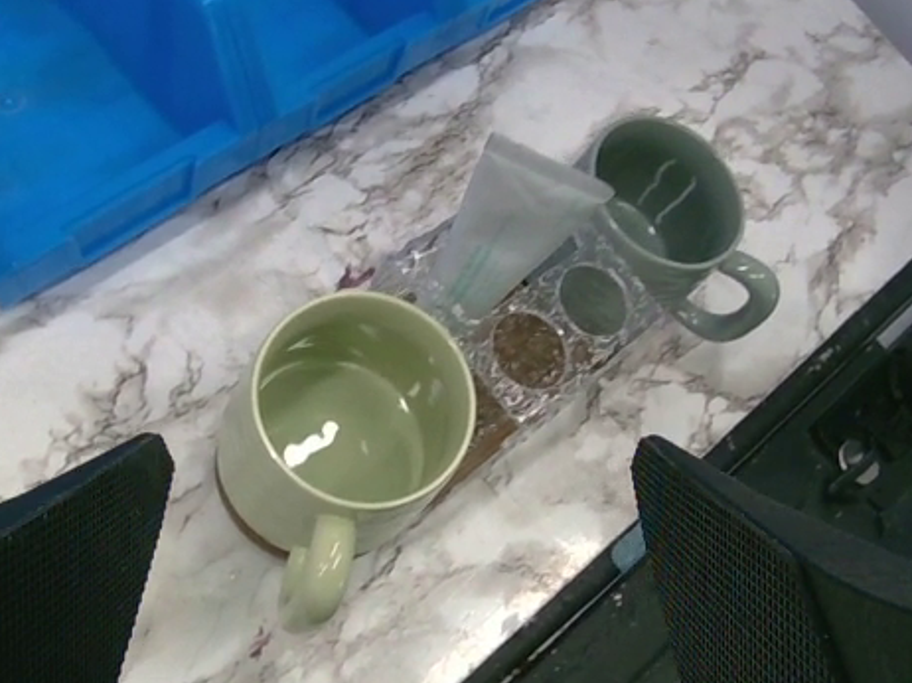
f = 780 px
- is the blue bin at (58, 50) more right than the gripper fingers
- No
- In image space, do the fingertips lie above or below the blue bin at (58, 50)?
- Below
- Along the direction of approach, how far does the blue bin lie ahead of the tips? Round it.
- ~0.34 metres
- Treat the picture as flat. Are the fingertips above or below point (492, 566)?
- Above
